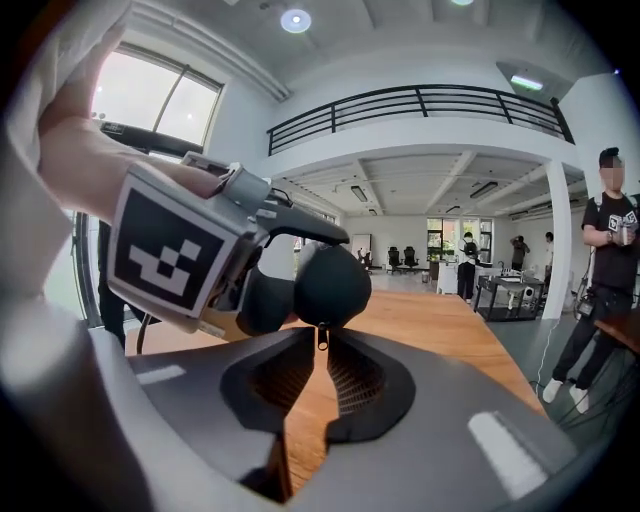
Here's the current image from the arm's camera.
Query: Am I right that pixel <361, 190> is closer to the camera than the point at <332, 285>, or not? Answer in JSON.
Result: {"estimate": false}
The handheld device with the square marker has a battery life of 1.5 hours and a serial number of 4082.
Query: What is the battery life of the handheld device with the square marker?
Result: The handheld device has a battery life of 1.5 hours.
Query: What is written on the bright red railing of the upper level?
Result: The railing is black, not red.
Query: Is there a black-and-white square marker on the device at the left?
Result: Yes
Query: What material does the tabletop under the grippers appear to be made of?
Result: Wood
